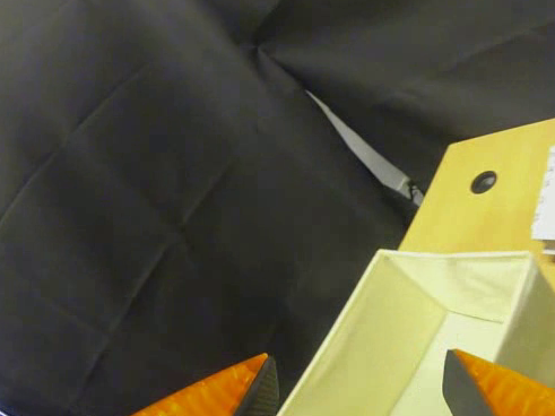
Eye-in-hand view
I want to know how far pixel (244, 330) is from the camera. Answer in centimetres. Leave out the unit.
86.5
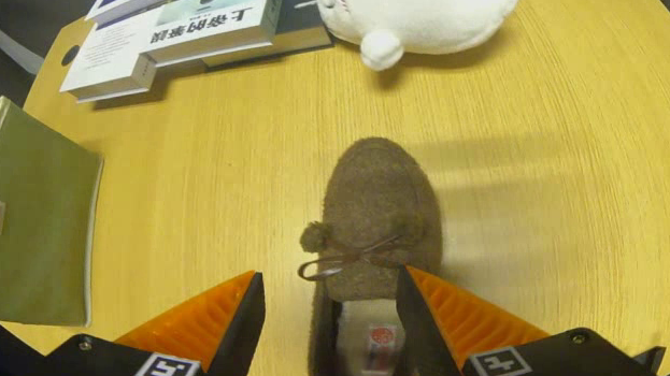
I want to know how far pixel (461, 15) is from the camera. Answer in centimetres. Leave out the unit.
23.5
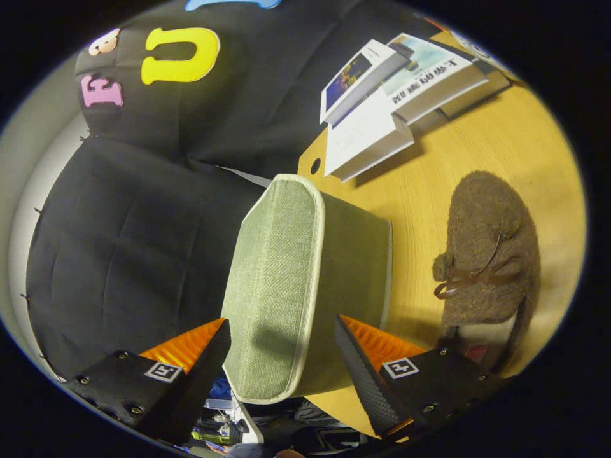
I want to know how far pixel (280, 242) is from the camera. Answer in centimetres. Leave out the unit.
18.6
